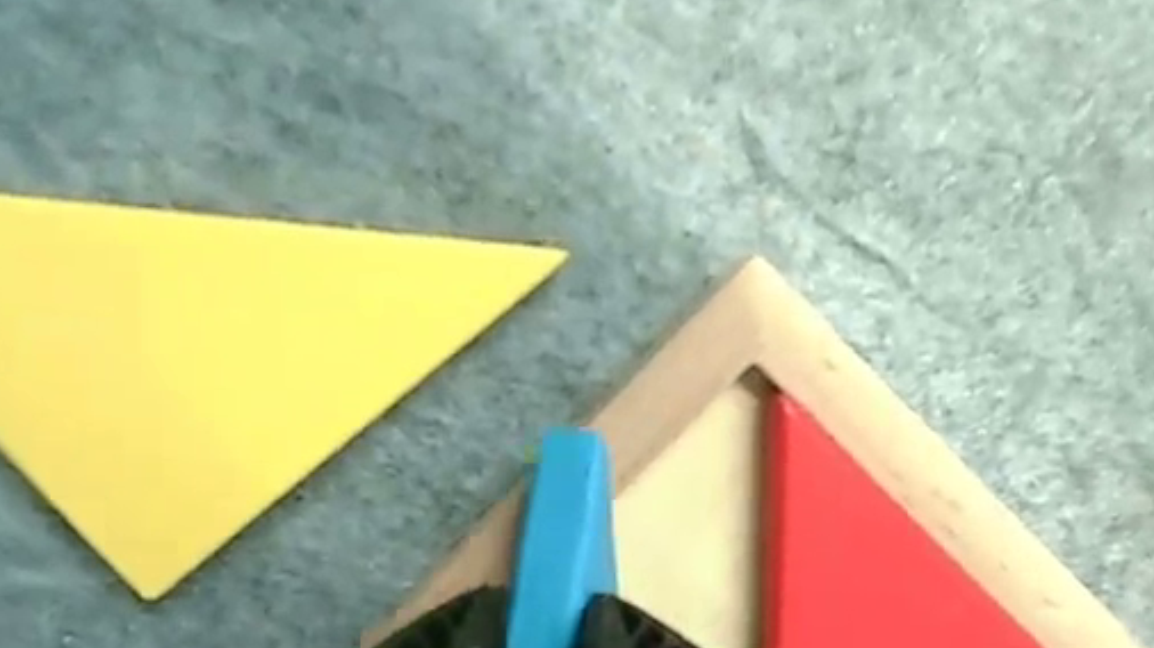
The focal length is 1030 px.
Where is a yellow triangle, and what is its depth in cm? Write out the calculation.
Pixel: (160, 359)
Edges: (172, 587), (208, 215)
Size in the image = √((208 - 172)² + (587 - 215)²) = 374 px
Actual size ≈ 4.6 cm
Distance from the camera = focal length × actual size / size in the image = 1030 × 4.6 / 374 = 12.7 cm
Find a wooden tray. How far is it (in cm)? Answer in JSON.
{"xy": [876, 427], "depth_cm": 12.9}
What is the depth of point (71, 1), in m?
0.124
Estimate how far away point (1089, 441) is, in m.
0.140
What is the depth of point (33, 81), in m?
0.126
